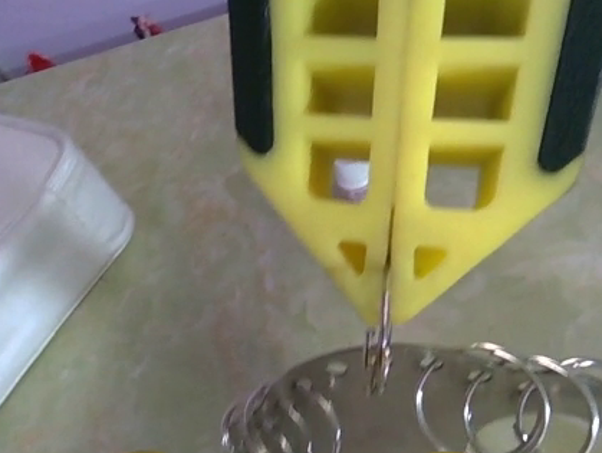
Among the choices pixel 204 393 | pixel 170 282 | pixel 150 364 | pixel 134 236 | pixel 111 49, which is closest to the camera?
pixel 204 393

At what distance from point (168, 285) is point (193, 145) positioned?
6.19 inches

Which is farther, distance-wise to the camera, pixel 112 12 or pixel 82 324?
pixel 112 12

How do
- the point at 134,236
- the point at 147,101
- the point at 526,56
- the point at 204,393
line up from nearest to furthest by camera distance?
1. the point at 526,56
2. the point at 204,393
3. the point at 134,236
4. the point at 147,101

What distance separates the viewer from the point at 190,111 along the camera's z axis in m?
0.567

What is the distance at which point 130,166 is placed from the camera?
54.2cm

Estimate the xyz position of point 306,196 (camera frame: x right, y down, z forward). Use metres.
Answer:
(0.001, -0.005, 0.089)

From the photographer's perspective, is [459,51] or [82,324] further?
[82,324]

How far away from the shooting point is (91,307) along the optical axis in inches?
17.23

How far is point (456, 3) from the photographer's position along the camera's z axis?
0.083 metres

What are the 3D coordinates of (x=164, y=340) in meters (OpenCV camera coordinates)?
(-0.097, 0.081, 0.394)

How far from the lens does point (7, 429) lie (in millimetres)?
387

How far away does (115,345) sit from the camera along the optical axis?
40.5 cm

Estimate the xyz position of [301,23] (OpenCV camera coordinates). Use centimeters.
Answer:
(0.0, -2.8, 8.1)

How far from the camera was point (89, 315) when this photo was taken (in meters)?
0.432

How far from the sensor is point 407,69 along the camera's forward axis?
8.0cm

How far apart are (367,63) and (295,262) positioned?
1.065 feet

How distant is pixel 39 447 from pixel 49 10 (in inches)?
23.23

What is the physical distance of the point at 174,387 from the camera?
36.6 cm

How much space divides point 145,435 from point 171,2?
56.5cm

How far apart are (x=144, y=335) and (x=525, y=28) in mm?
371

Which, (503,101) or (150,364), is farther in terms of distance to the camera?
(150,364)

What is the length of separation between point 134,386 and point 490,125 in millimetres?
351
